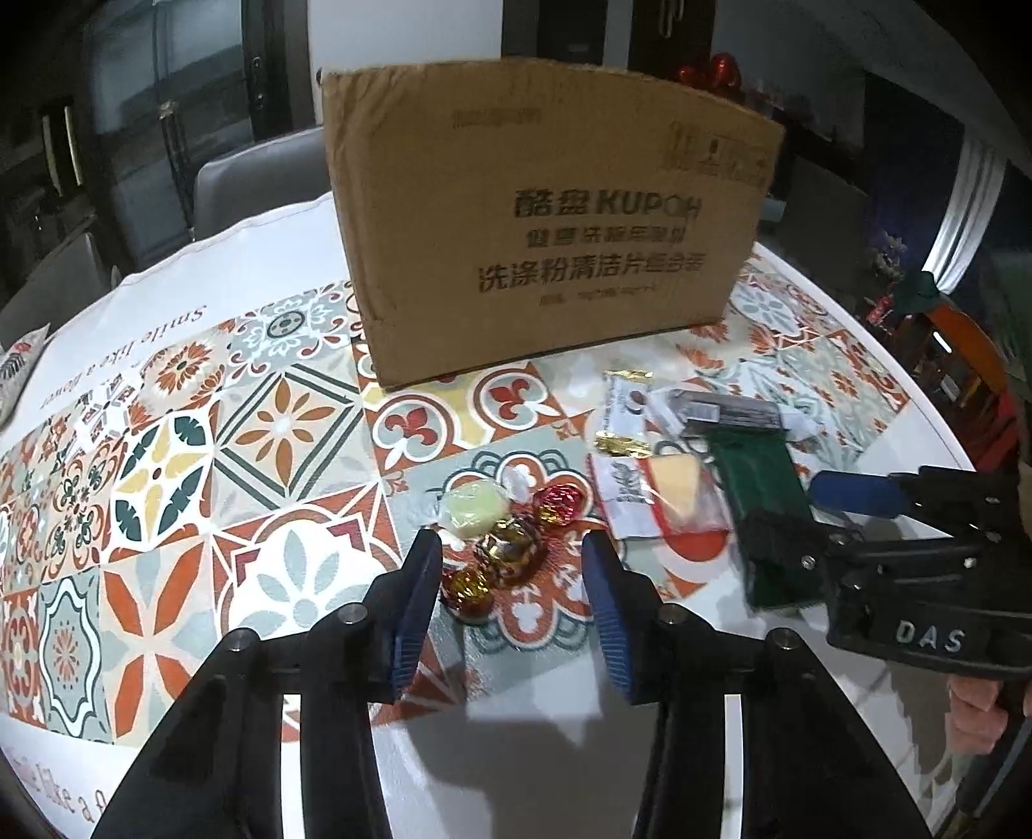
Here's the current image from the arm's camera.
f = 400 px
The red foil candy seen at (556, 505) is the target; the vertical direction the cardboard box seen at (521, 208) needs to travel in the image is down.
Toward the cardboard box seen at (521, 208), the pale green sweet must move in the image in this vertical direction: up.
